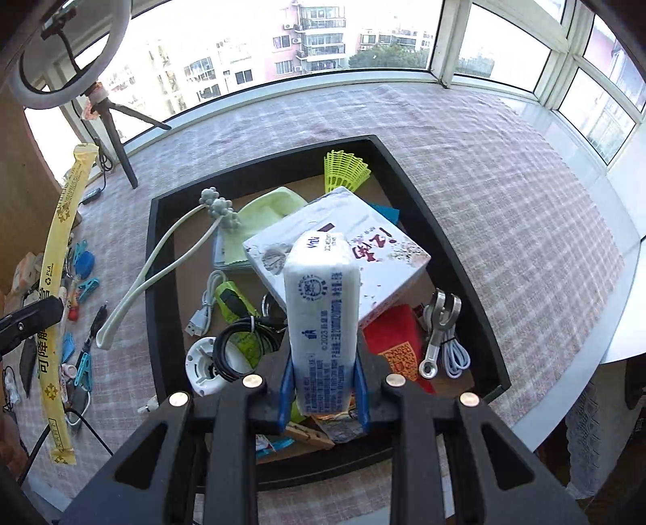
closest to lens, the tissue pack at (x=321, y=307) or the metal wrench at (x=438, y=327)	the tissue pack
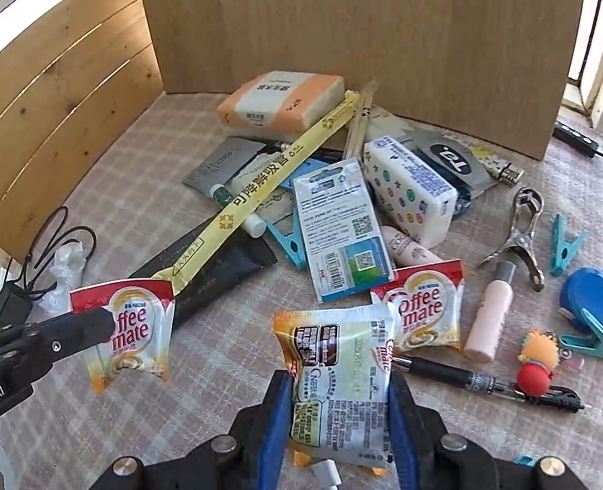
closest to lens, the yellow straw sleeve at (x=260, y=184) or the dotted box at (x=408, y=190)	the dotted box
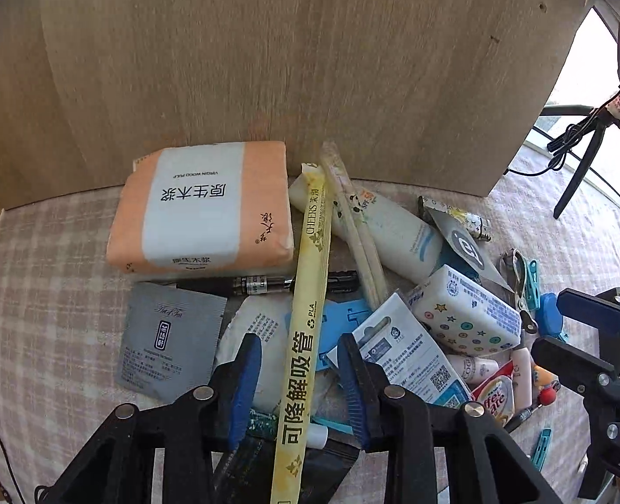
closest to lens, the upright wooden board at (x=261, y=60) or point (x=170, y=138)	the upright wooden board at (x=261, y=60)
